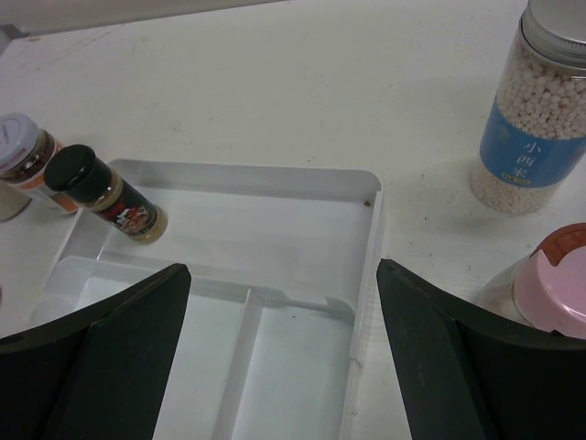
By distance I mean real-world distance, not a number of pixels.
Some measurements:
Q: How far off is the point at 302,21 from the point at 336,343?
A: 0.380 metres
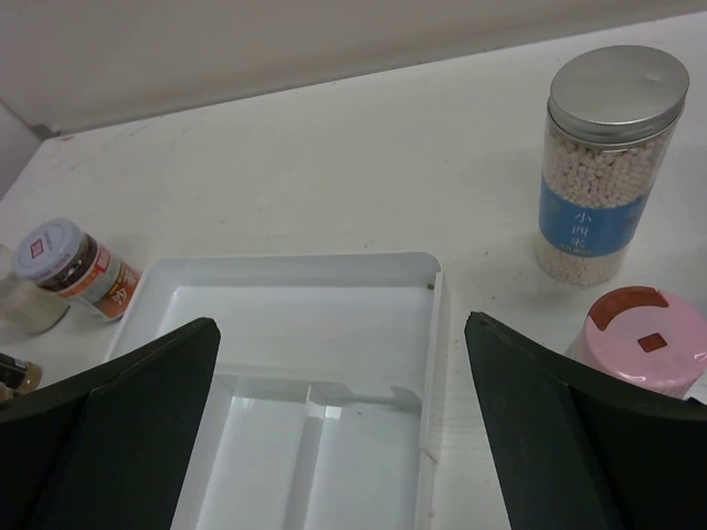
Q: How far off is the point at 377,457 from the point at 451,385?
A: 0.069 metres
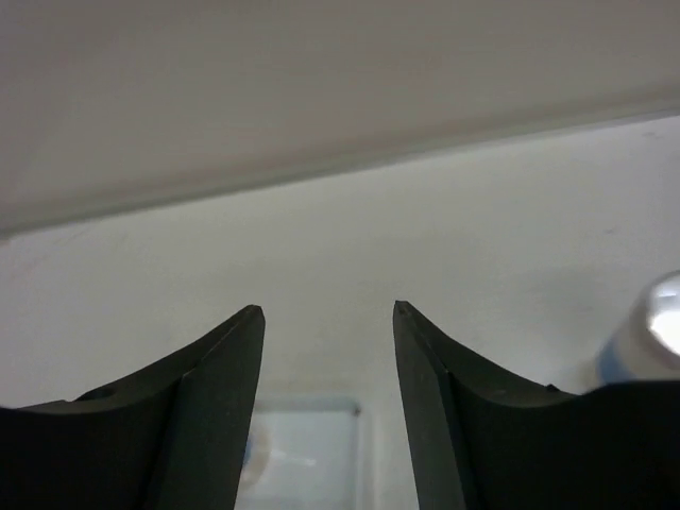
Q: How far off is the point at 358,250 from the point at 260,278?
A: 0.120 metres
